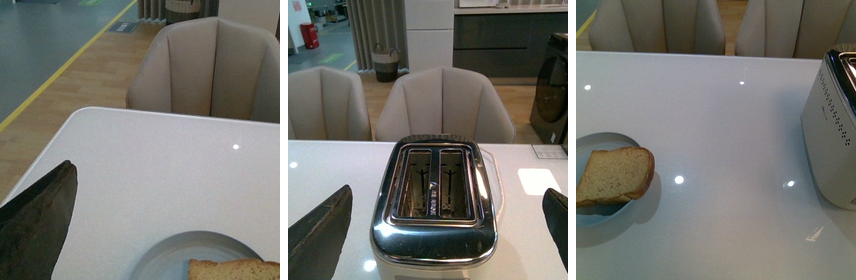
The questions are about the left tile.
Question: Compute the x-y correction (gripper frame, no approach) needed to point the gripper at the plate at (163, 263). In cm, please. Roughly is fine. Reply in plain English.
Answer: Jog 3 centimetres left and 34 centimetres down.

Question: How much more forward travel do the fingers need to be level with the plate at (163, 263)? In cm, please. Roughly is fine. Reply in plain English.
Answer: Roughly 20 centimetres.

